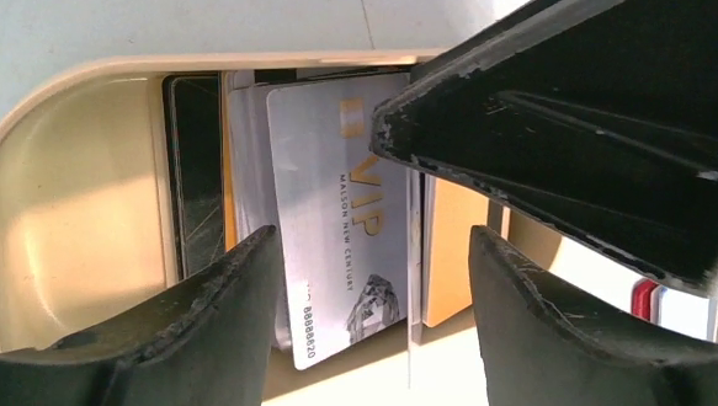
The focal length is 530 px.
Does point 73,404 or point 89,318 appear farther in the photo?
point 89,318

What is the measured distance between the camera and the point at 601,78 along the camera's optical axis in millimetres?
96

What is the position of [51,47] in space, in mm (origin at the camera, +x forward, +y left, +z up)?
(146, 85, 43)

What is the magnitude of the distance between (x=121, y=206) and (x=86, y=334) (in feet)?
0.30

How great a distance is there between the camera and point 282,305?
0.16 metres

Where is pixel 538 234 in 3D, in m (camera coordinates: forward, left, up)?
(0.210, -0.072, -0.012)

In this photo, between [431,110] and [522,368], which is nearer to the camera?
[522,368]

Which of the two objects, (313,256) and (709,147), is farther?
(313,256)

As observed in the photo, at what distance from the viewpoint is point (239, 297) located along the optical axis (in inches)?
4.08

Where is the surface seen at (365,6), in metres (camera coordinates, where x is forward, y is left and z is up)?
(0.187, -0.002, 0.071)

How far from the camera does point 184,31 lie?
16.1 cm

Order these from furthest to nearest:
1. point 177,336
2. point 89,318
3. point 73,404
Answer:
point 89,318 → point 177,336 → point 73,404

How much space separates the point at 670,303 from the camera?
34.1 cm

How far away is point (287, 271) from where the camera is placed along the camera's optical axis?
0.500 feet

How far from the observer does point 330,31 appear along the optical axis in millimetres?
184

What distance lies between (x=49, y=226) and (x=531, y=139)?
0.439 ft

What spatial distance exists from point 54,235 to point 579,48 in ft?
0.48

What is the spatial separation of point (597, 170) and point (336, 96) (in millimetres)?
73

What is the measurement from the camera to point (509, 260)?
11.2 cm

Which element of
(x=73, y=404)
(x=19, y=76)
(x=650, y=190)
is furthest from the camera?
(x=19, y=76)

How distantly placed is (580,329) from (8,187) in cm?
14.6

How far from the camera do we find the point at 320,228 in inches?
6.10

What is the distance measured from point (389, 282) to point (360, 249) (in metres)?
0.02
